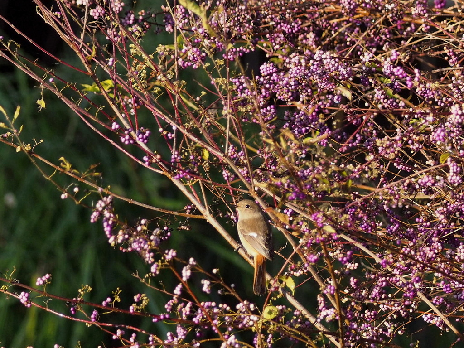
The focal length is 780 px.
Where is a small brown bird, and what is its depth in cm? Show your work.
Location: (255, 239)
Edge pixels: (248, 199), (264, 292)
Size in the image = sqrt((264 - 248)**2 + (292 - 199)**2) = 94 px
True size ~ 13.5 cm
Distance from the camera = focal length * true size / size in the image = 780 * 13.5 / 94 = 112.0 cm
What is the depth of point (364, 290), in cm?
82.9
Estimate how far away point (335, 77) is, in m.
0.824
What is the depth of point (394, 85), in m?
0.833
